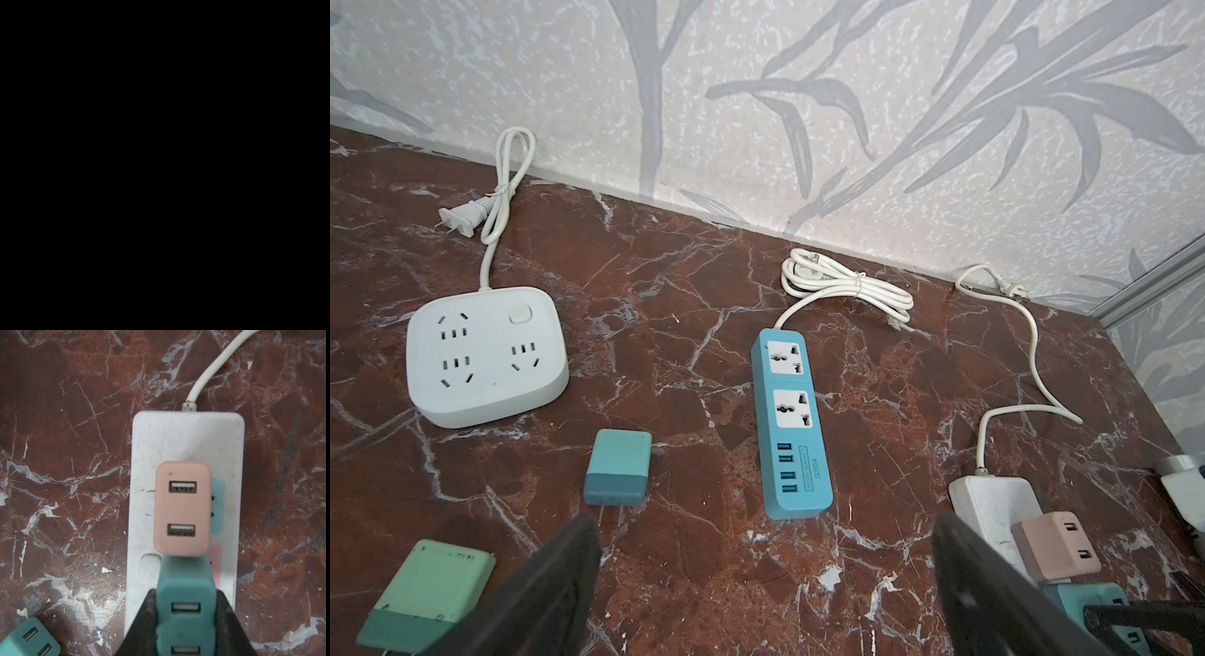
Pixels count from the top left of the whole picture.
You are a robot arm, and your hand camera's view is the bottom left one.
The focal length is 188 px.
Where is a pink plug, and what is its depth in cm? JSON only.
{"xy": [183, 508], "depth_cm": 8.4}
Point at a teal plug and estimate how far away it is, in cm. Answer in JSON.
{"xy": [185, 591], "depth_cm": 7.8}
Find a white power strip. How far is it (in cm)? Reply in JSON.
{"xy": [183, 439], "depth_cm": 12.9}
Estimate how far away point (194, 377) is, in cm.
15.8
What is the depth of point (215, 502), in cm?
12.8
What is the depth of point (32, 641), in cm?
15.6
